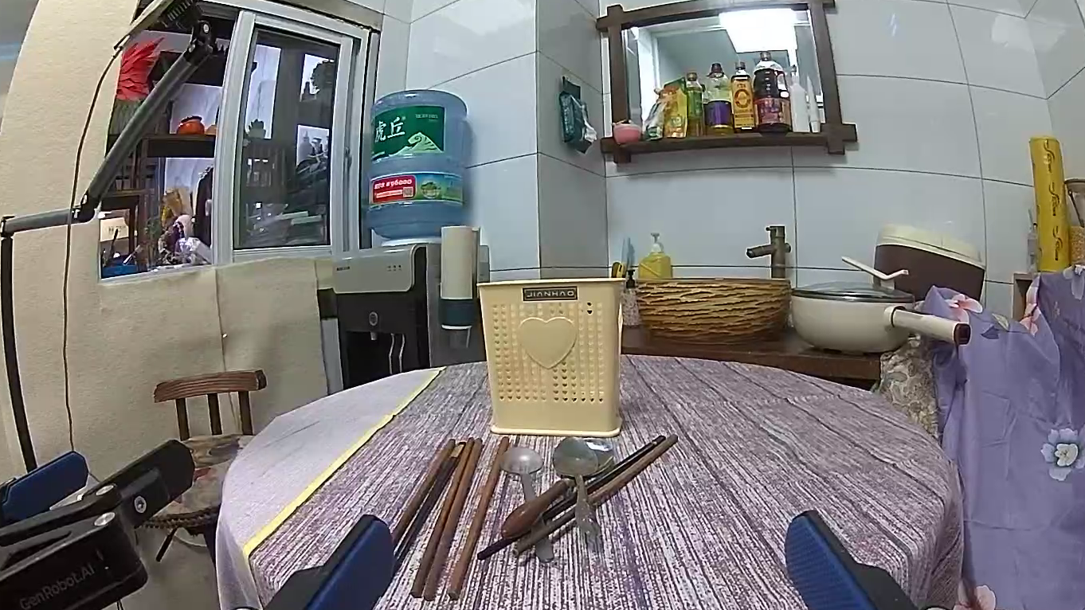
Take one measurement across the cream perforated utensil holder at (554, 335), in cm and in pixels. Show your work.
Physical size ~ 13.2 cm
Edges: (487, 357), (620, 357)
Apparent size = 620 - 487 = 133 px
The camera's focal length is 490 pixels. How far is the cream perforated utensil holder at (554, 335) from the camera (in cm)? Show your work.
Depth = focal length * physical size / apparent size = 490 * 13.2 / 133 = 48.6 cm
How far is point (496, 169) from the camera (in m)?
1.207
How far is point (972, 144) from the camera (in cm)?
96.6
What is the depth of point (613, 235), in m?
1.529
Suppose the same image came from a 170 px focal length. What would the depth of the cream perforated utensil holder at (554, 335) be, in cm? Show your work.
Depth = focal length * physical size / apparent size = 170 * 13.2 / 133 = 16.9 cm
